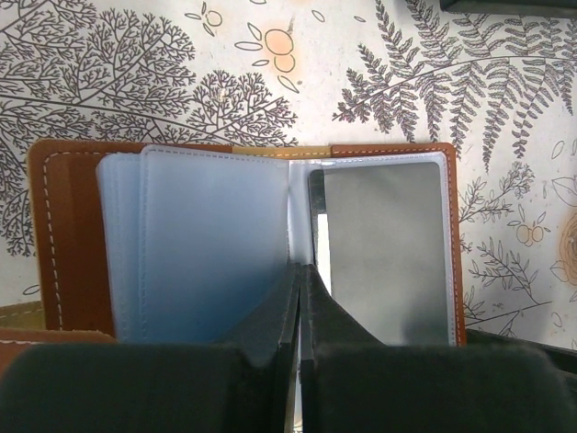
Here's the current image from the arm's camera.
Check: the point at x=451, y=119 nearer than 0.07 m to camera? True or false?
False.

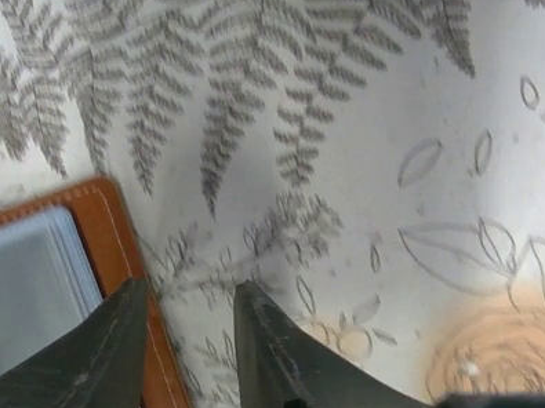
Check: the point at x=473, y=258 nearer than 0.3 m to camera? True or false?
True.

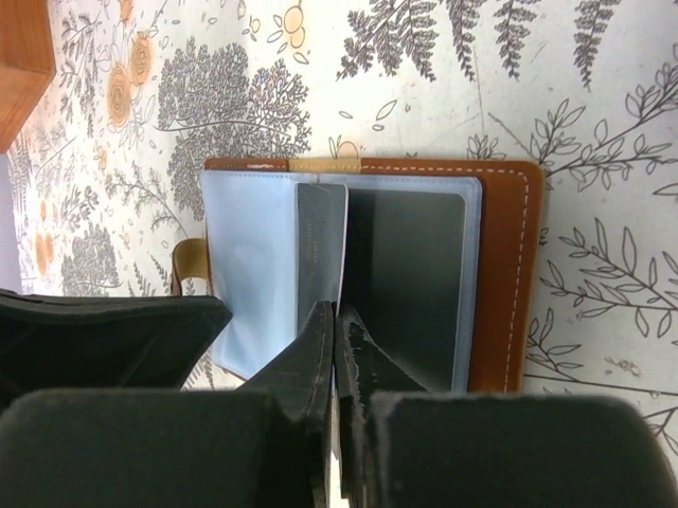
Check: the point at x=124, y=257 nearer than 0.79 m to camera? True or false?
True.

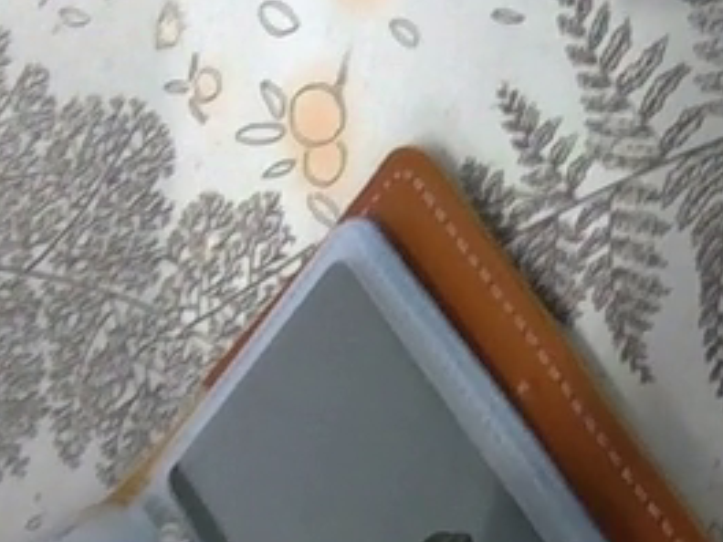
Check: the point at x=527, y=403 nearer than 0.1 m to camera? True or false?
False.

